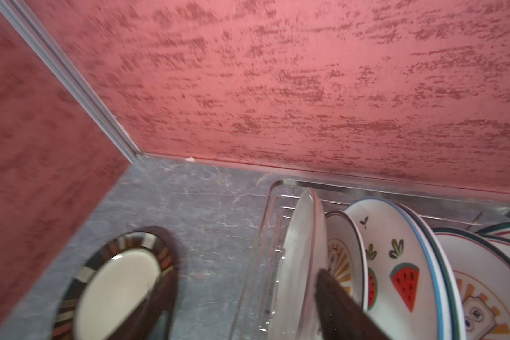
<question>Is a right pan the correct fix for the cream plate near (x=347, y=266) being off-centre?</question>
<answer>Yes</answer>
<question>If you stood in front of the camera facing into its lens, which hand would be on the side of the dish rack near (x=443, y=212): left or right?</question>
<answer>Left</answer>
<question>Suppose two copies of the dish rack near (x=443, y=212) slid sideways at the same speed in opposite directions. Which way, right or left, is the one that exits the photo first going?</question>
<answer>Right</answer>
